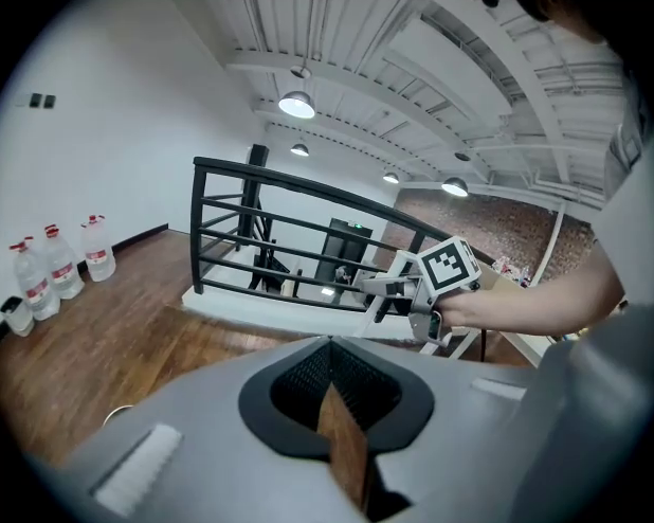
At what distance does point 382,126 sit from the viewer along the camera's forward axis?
305.4 cm

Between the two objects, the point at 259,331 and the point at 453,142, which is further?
the point at 453,142

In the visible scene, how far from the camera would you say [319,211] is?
597.0 cm

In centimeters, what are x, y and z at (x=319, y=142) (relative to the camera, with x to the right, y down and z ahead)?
(-29.1, -429.9, 497.9)

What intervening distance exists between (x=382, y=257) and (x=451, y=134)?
16.808 ft

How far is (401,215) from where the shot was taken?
920 millimetres

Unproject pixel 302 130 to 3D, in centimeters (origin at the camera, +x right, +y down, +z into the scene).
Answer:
(-88.8, -464.3, 470.6)

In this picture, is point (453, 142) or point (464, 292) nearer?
point (464, 292)

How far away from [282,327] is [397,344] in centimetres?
102.7

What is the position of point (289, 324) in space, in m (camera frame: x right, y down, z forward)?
(-0.276, 0.464, 1.117)

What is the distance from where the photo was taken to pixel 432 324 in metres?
0.228

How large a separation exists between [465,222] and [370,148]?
12.675 feet

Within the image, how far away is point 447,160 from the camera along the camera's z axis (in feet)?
10.774

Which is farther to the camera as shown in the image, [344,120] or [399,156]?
[399,156]

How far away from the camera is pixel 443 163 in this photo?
355.6cm

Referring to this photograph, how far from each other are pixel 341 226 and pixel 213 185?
15.549 ft

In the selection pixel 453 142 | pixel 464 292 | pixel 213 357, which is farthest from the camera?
pixel 453 142

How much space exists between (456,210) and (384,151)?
2607 mm

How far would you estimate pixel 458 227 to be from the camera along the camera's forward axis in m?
3.476

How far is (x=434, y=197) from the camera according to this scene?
174.80 inches

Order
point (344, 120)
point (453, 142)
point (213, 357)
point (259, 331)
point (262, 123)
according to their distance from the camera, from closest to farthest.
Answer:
point (213, 357)
point (259, 331)
point (453, 142)
point (344, 120)
point (262, 123)

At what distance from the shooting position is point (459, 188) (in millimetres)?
2272

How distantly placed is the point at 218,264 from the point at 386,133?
4.693 metres
